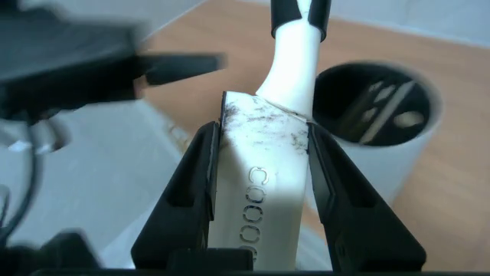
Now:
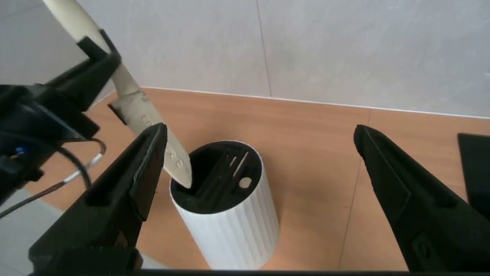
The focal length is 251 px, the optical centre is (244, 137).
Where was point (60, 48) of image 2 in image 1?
out of view
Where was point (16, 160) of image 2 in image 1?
moved
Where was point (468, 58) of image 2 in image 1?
out of view
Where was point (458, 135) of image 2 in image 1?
out of view
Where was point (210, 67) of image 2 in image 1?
out of view
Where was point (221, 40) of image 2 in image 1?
out of view
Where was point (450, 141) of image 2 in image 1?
out of view
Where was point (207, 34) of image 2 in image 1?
out of view
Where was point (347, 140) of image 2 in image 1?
out of view
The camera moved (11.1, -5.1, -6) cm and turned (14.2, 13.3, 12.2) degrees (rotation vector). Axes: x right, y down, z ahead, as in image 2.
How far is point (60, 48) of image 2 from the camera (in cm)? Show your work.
Match in image 1: out of view, so can't triangulate
Depth by eye ≈ 94.4 cm
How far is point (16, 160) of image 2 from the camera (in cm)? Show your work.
Match in image 1: it moved, so can't triangulate
Depth by eye ≈ 23.0 cm
